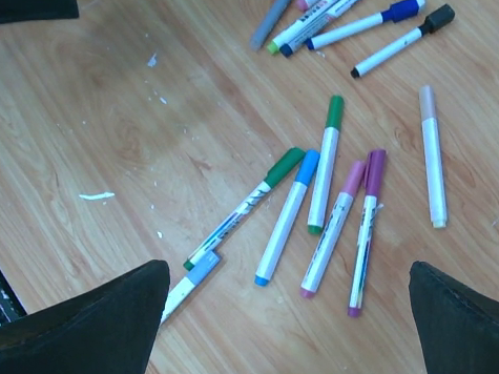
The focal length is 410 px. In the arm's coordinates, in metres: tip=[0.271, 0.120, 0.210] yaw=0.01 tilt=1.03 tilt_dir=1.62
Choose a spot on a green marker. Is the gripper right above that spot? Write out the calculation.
Green marker: at (292, 158)
Where the gripper would land: (309, 280)
Offset right in the image ≈ -0.015 m
Offset up in the image ≈ 0.104 m
Image right, in the arm's axes = (cos(yaw), sin(yaw)) = (cos(0.01), sin(0.01)) = (1.000, 0.010)
Image up, in the arm's axes = (-sin(yaw), cos(yaw)) = (-0.010, 1.000)
Move = offset right × image right + offset up × image up = -0.015 × (1.000, 0.010) + 0.104 × (-0.010, 1.000) = (-0.016, 0.104) m
Goal = tip + move = (0.271, 0.120) + (-0.016, 0.104) = (0.255, 0.224) m
Length of the move = √((-0.016)² + 0.104²) = 0.105 m
Lined up (within 0.02 m)? 0.105 ≥ 0.02, so no
